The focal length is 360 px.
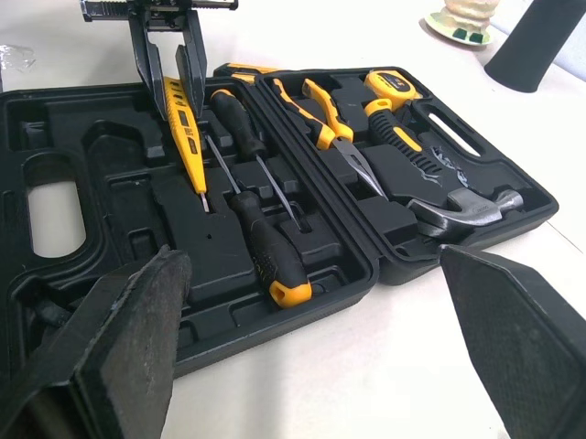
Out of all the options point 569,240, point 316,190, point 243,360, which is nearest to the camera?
point 243,360

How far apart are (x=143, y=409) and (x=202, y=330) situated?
0.122 metres

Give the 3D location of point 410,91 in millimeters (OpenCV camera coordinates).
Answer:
(120, -134, 361)

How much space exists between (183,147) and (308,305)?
0.135 metres

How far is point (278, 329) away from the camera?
181mm

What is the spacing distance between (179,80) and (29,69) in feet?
0.470

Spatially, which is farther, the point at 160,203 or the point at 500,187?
the point at 500,187

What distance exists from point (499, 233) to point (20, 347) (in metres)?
0.285

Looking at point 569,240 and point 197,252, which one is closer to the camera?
point 197,252

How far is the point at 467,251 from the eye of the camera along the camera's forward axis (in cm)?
8.8

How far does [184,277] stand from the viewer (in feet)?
0.327

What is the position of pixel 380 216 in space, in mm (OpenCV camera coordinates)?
(60, -4, 244)

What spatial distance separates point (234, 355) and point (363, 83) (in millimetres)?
297

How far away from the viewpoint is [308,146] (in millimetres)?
274

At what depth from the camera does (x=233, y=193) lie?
24.3 centimetres

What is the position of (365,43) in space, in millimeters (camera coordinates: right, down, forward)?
(104, -252, 500)

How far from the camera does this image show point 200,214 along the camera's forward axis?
0.729 ft

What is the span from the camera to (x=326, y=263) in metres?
0.224

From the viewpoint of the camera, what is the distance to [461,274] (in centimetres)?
8.8

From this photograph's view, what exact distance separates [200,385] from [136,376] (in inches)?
4.91

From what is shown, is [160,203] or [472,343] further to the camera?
[160,203]

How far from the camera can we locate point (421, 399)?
0.627 ft

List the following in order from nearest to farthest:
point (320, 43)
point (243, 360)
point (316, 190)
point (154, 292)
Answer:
1. point (154, 292)
2. point (243, 360)
3. point (316, 190)
4. point (320, 43)
